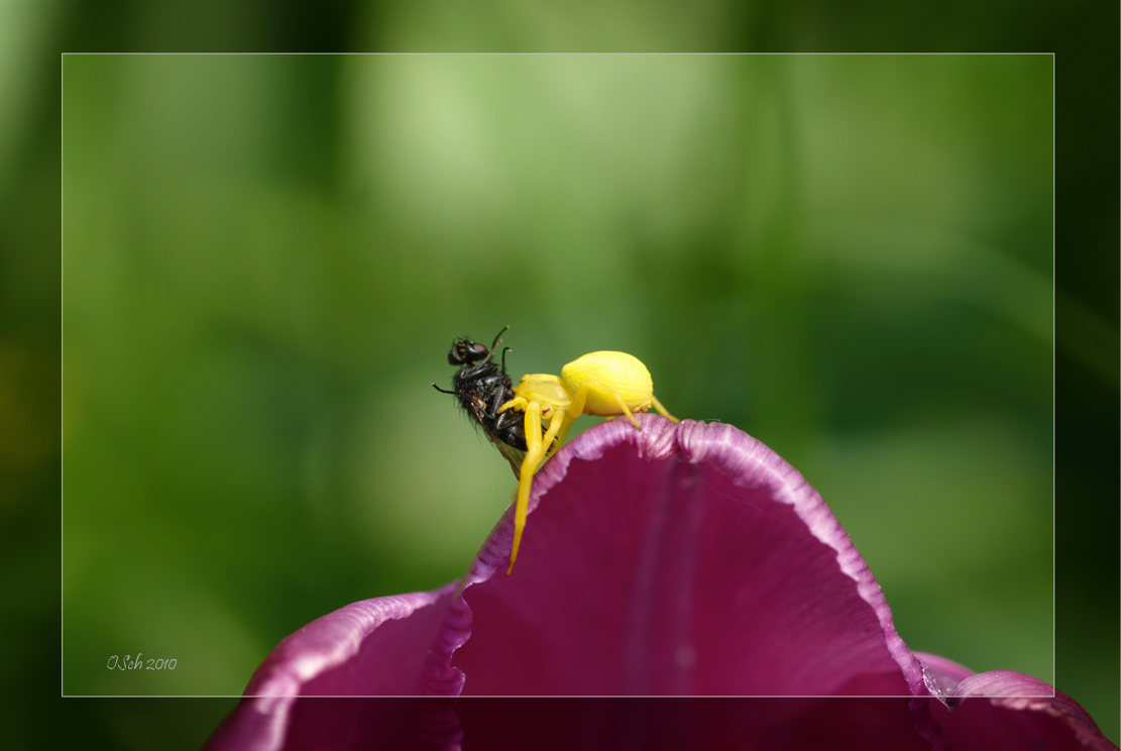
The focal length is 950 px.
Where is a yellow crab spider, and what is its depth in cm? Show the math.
Location: (574, 402)
Edges: (507, 571), (628, 354)
Apparent span = sqrt((628 - 507)^2 + (571 - 354)^2) = 248 px
Actual span: about 1.6 cm
Depth = focal length * actual span / apparent span = 950 * 1.6 / 248 = 6.1 cm
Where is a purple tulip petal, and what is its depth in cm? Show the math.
Location: (678, 579)
Edges: (476, 563), (880, 593)
Apparent span = sqrt((880 - 476)^2 + (593 - 563)^2) = 405 px
Actual span: about 2.2 cm
Depth = focal length * actual span / apparent span = 950 * 2.2 / 405 = 5.2 cm
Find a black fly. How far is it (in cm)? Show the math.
Location: (487, 396)
Edges: (462, 338), (521, 475)
Apparent span = sqrt((521 - 462)^2 + (475 - 338)^2) = 149 px
Actual span: about 1.1 cm
Depth = focal length * actual span / apparent span = 950 * 1.1 / 149 = 7.0 cm
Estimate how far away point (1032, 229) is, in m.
0.073
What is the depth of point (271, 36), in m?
0.074
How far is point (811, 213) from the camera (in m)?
0.082
